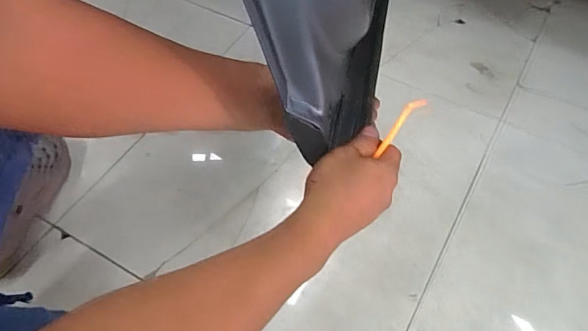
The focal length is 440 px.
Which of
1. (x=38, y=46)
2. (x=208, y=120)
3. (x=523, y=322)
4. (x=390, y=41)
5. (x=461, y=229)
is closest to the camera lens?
(x=38, y=46)

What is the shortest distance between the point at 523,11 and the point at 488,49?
0.18m

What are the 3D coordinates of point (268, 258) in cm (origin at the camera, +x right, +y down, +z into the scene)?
(-1.7, 6.4, 30.0)

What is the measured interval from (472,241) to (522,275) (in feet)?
0.30

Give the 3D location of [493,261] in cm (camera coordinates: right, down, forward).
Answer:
(32.8, 15.6, 69.5)

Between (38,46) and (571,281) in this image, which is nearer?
(38,46)

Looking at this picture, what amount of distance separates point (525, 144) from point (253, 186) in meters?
0.52

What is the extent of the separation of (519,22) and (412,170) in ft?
1.73

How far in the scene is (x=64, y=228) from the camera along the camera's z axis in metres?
0.79

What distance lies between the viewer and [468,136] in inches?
32.34

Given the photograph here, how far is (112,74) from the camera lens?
0.31 m

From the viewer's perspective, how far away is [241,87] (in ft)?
1.30

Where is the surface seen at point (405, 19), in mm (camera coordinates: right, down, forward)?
(266, -343, 1034)

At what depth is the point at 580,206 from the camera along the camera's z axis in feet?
2.41

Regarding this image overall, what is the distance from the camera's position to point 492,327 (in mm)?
633

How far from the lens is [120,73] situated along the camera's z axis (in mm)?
316

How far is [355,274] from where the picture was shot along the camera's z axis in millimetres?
701

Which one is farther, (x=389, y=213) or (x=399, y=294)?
(x=389, y=213)

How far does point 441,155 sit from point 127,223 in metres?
0.58

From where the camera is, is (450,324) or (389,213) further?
(389,213)

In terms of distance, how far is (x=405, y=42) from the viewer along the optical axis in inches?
39.34

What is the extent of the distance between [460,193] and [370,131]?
0.42m

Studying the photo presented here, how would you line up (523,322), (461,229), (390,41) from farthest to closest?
1. (390,41)
2. (461,229)
3. (523,322)
